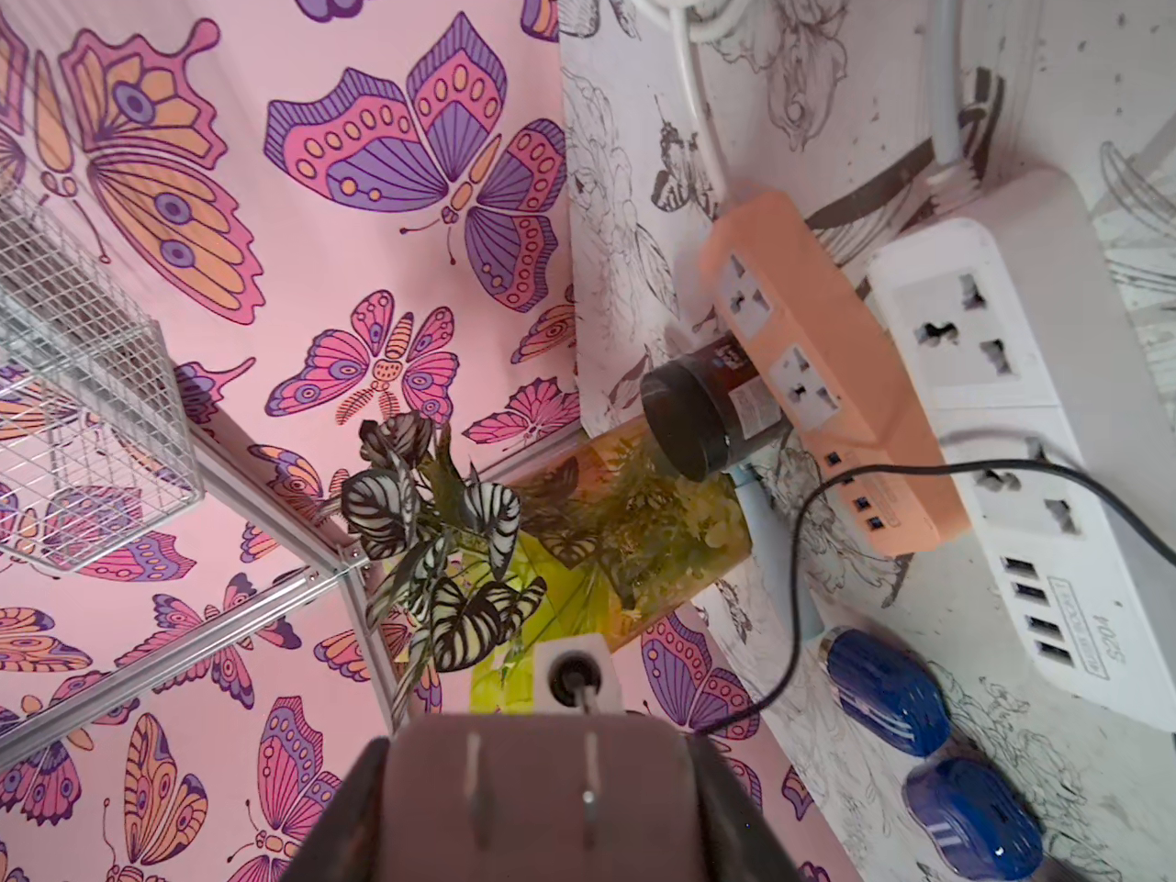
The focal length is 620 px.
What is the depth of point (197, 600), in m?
0.819
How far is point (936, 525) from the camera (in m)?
0.245
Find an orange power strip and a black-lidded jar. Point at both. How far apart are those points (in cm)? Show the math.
Orange power strip: pixel (795, 313), depth ≈ 26.6 cm
Black-lidded jar: pixel (715, 417), depth ≈ 34.3 cm
Difference across the image ≈ 4.3 cm
Depth difference = 34.3 − 26.6 = 7.7 cm
Distance = √(difference across the image² + depth difference²) = √(4.3² + 7.7²) = 8.8 cm
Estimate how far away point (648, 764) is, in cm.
7.5
